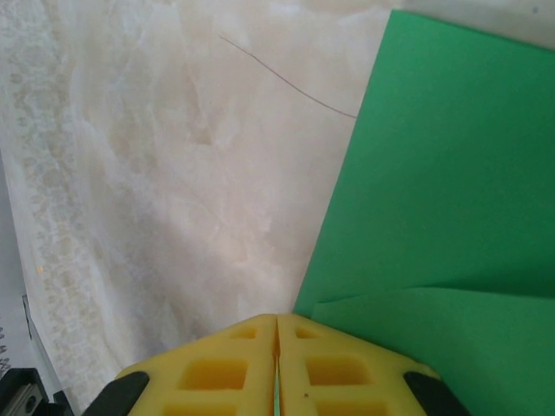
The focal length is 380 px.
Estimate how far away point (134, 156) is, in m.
0.151
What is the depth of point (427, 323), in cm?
6.5
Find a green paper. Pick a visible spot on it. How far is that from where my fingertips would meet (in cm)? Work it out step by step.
Where the fingertips would meet: at (278, 331), depth ≈ 9.3 cm
Green paper: at (459, 193), depth ≈ 5.7 cm
Forward = object depth - fingertip depth = 5.7 - 9.3 = -3.6 cm
Right of the fingertips ≈ 2.7 cm
Down from the fingertips ≈ -3.5 cm
Total distance = √(forward² + right² + down²) = √((-3.6)² + 2.7² + (-3.5)²) = 5.7 cm
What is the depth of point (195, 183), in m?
0.119
